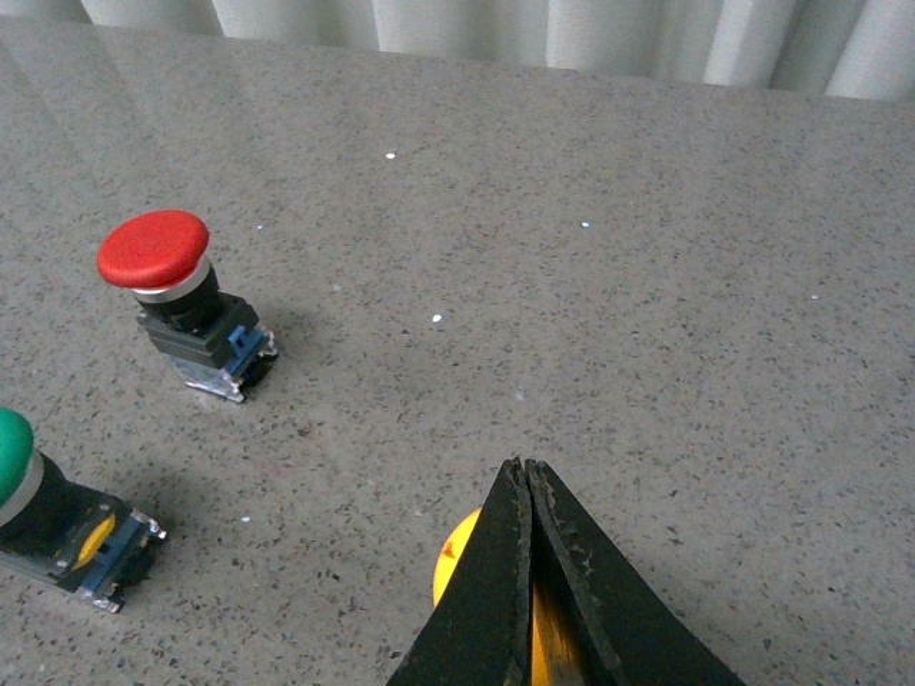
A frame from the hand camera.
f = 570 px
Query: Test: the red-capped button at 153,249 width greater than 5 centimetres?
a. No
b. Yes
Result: a.
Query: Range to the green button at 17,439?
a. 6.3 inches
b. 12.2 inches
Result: a.
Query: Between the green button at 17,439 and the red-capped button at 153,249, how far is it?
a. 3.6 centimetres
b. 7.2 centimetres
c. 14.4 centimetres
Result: b.
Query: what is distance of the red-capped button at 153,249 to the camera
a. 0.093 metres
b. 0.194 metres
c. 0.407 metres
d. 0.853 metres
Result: b.
